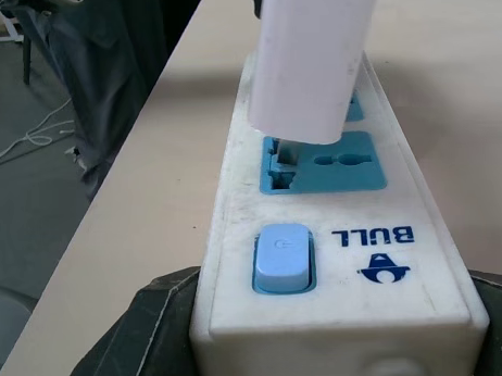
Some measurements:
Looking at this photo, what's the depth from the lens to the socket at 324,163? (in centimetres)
Around 11.7 cm

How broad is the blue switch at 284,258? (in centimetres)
Around 1.1 cm

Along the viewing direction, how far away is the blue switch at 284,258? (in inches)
Around 3.3 in

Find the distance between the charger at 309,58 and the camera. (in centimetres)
Around 8.3 cm

